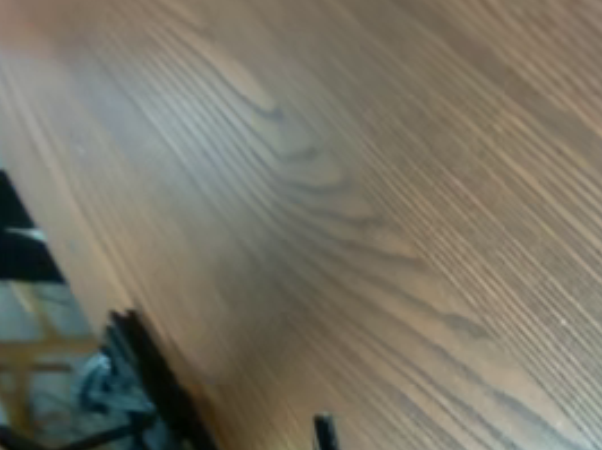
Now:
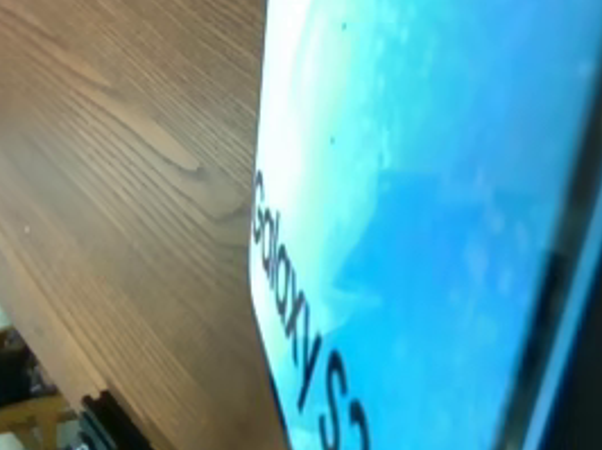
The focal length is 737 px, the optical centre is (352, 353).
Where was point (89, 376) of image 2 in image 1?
[117, 295]
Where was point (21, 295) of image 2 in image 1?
[60, 213]
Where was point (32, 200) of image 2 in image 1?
[94, 123]
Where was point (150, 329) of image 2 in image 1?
[192, 254]
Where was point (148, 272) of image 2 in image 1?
[202, 201]
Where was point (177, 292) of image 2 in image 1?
[228, 222]
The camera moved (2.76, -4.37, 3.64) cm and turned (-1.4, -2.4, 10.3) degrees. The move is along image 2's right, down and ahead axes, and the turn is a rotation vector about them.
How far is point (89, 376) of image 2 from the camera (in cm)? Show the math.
In image 1: (117, 295)
Lens distortion: small
Without the rotation = (117, 295) rotated by (1.4, 2.4, -10.3) degrees = (142, 318)
Parallax in y = 318 - 376 = -58 px
Pixels from centre = 318 - 353 = -35 px
Depth = (focal length · move down - pixels from centre · move ahead) / parallax = (737 · (-4.37) - (-35) · 3.64) / (-58) = (-3220.69 - (-127.4)) / (-58) = -3093.29 / (-58) = 53.3 cm
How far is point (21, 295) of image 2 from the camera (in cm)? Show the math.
In image 1: (60, 213)
Lens distortion: small
Without the rotation = (60, 213) rotated by (1.4, 2.4, -10.3) degrees = (72, 248)
Parallax in x = 72 - 21 = 51 px
Pixels from centre = 72 - 352 = -280 px
Depth = (focal length · move right - pixels from centre · move ahead) / parallax = (737 · 2.76 - (-280) · 3.64) / 51 = (2034.12 - (-1019.2)) / 51 = 3053.32 / 51 = 59.9 cm
